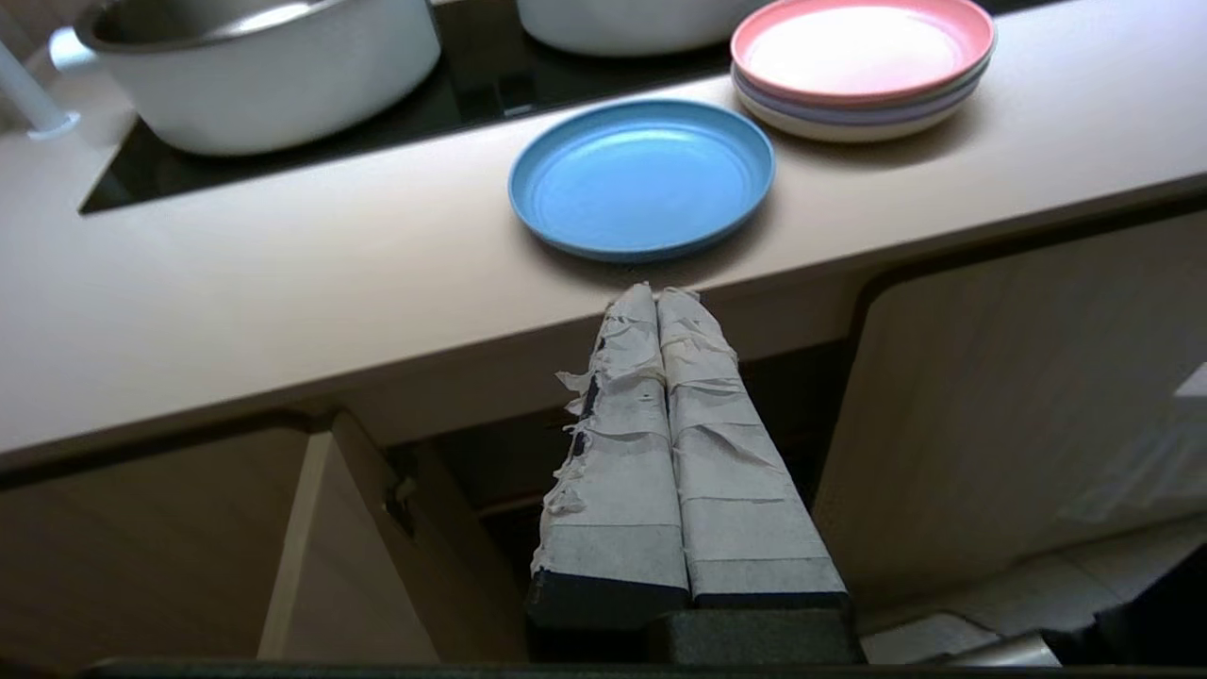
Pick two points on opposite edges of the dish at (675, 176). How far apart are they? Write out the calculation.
Real size ≈ 19.5 cm
Edge pixels: (510, 200), (774, 162)
Apparent size = √((774 − 510)² + (200 − 162)²) = 267 px
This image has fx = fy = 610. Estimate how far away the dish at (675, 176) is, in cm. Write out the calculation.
Distance from the camera = focal length × real size ÷ apparent size = 610 × 19.5 ÷ 267 = 44.6 cm
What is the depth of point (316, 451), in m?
0.398
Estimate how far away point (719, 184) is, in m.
0.460
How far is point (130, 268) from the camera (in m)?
0.498
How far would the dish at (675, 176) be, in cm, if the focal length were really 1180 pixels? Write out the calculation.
Distance from the camera = focal length × real size ÷ apparent size = 1180 × 19.5 ÷ 267 = 86.2 cm
